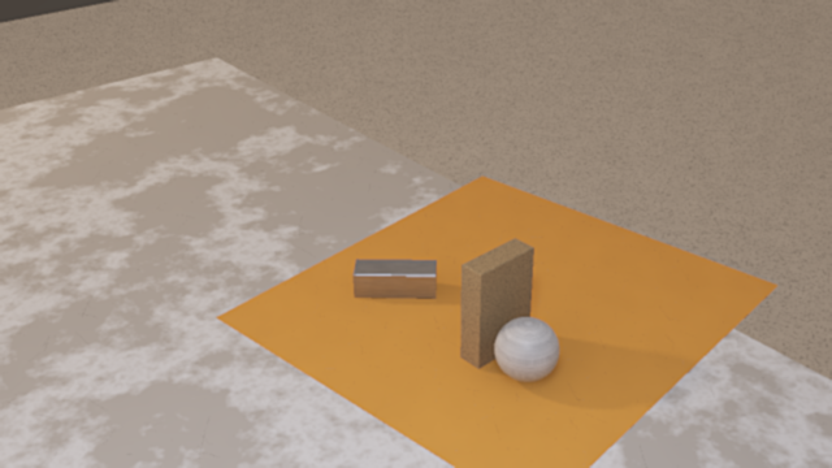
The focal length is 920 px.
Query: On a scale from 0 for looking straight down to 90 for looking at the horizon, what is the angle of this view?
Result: 60°
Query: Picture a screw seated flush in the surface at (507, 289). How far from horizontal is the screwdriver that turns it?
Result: 0°
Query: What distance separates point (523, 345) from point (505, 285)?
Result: 5.8 centimeters
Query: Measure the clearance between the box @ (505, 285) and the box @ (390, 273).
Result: 8.6 centimeters
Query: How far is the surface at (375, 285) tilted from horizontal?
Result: 90°
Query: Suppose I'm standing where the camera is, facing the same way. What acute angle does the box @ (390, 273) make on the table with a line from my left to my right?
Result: 3°
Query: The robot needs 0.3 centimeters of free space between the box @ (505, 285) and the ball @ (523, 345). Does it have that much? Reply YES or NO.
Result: YES
